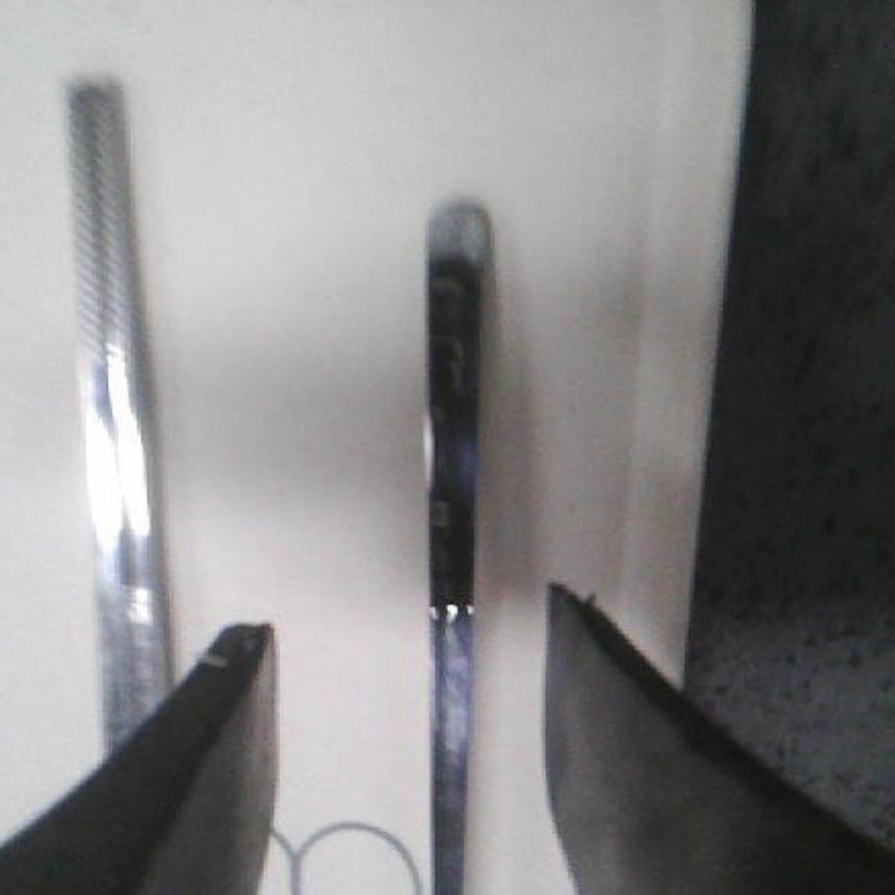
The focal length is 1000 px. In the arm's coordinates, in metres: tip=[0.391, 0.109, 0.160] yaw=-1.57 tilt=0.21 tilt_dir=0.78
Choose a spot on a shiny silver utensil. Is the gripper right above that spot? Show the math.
Shiny silver utensil: pixel (113, 370)
Where the gripper would land: (461, 561)
Offset right in the image ≈ -0.054 m
Offset up in the image ≈ 0.031 m
Image right, in the arm's axes = (cos(yaw), sin(yaw)) = (cos(-1.57), sin(-1.57)) = (0.001, -1.000)
Image up, in the arm's axes = (-sin(yaw), cos(yaw)) = (1.000, 0.001)
Move = offset right × image right + offset up × image up = -0.054 × (0.001, -1.000) + 0.031 × (1.000, 0.001) = (0.031, 0.054) m
New position = tip + move = (0.391, 0.109) + (0.031, 0.054) = (0.422, 0.163) m
Length of the move = √(0.031² + 0.054²) = 0.062 m
Lined up (within 0.02 m)? 0.062 ≥ 0.02, so no
